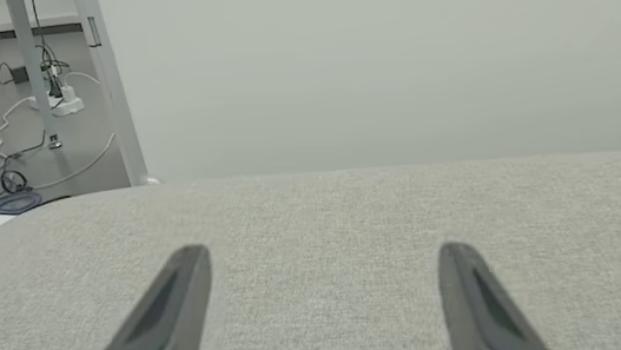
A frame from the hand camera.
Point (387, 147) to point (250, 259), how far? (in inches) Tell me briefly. Approximately 15.8 in.
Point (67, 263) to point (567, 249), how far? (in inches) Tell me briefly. Approximately 12.8 in.
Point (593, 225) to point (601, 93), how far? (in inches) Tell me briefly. Approximately 15.0 in.
